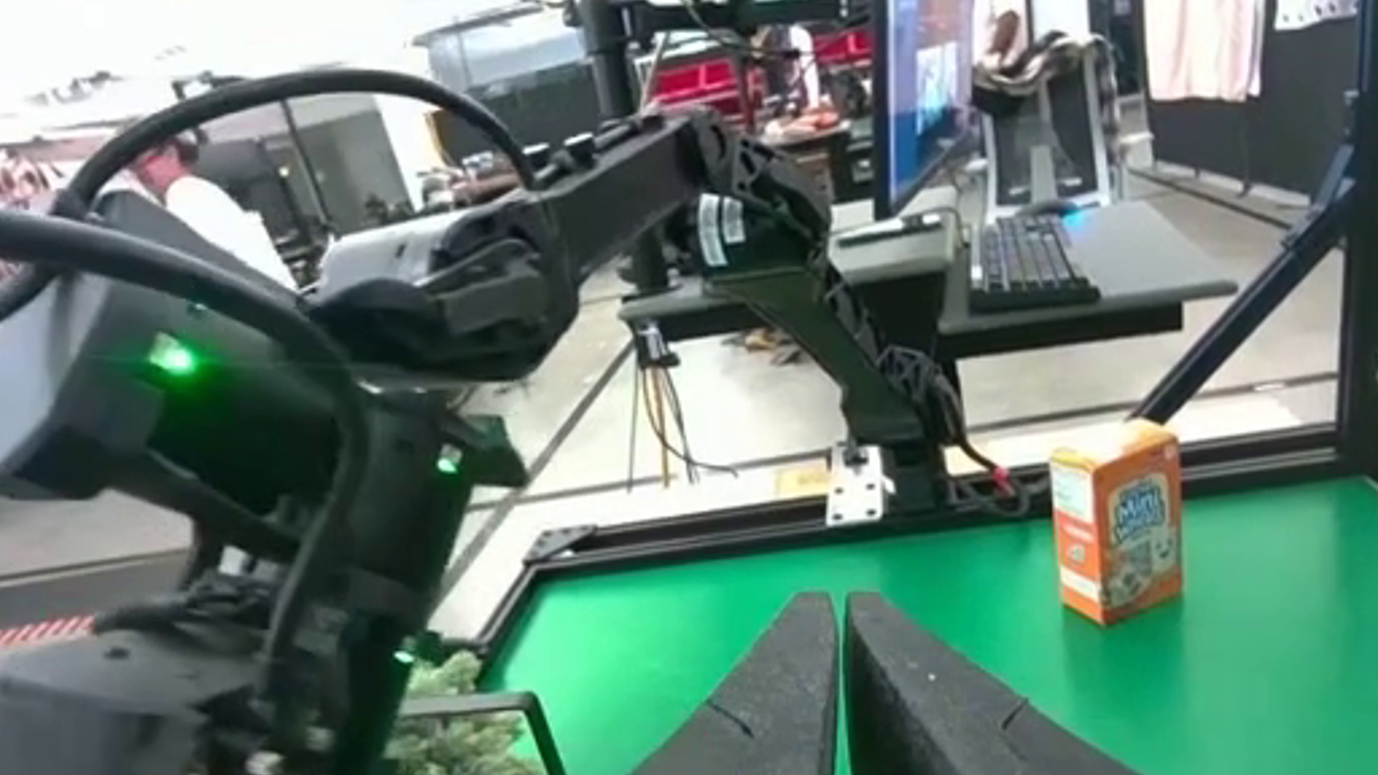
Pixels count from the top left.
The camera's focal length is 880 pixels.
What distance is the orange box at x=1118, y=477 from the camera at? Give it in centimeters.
56.2 cm
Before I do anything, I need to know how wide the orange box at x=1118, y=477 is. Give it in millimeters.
83 mm
